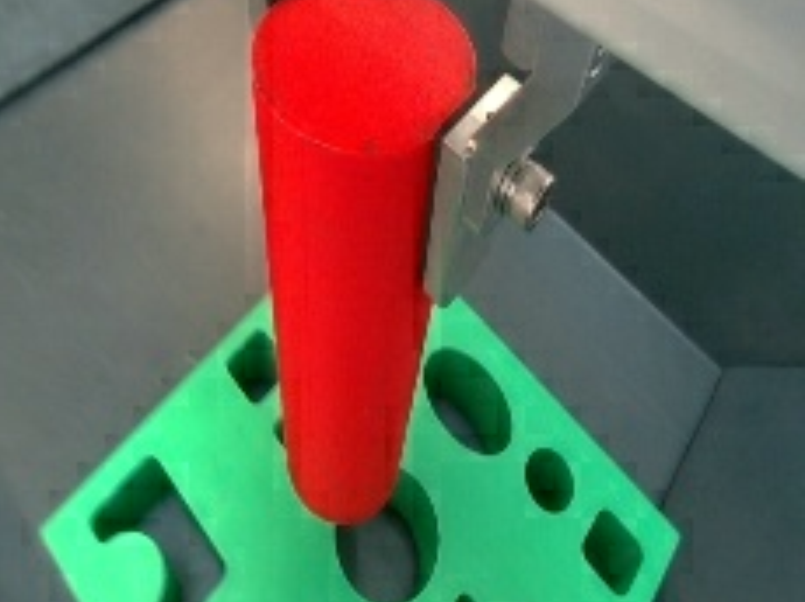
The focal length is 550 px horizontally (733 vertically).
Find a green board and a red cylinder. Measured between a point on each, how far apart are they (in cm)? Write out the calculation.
Green board: at (530, 540), depth ≈ 27.7 cm
Red cylinder: at (355, 78), depth ≈ 12.3 cm
Gap in the image plane ≈ 16.0 cm
Depth gap = 27.7 - 12.3 = 15.4 cm
Distance = sqrt(gap in the image plane^2 + depth gap^2) = sqrt(16.0^2 + 15.4^2) = 22.2 cm
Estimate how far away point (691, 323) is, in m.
0.39
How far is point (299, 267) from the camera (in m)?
0.14
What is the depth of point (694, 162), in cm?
35.2
